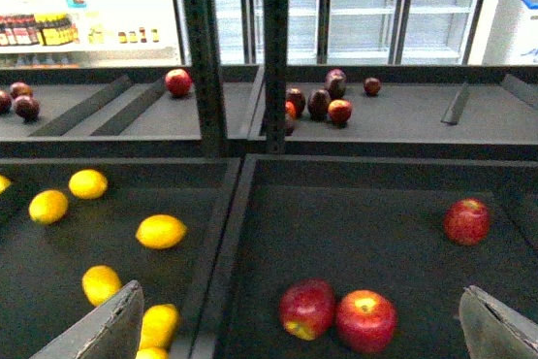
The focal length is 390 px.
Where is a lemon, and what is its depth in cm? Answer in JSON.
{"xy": [160, 231], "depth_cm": 72.5}
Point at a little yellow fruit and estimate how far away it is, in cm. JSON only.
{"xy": [100, 279], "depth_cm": 62.3}
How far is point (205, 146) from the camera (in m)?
0.891
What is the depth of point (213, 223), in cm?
68.0
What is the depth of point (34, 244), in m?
0.789
